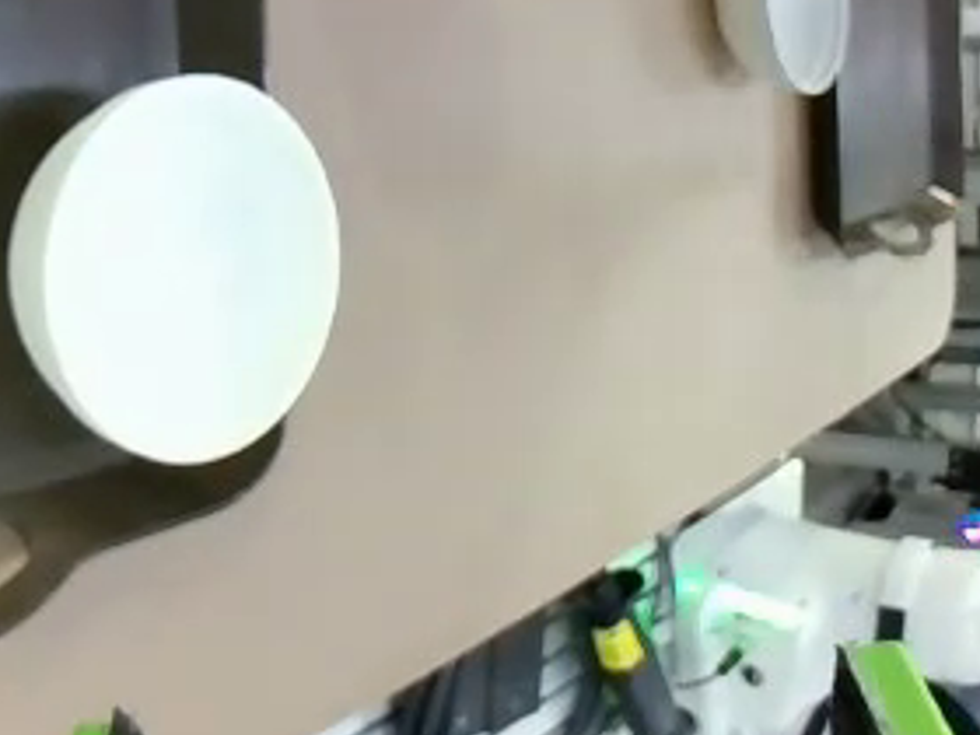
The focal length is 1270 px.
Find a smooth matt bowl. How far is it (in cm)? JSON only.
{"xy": [176, 267], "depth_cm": 37.0}
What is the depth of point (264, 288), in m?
0.39
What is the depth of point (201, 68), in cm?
41.9
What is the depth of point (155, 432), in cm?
35.2
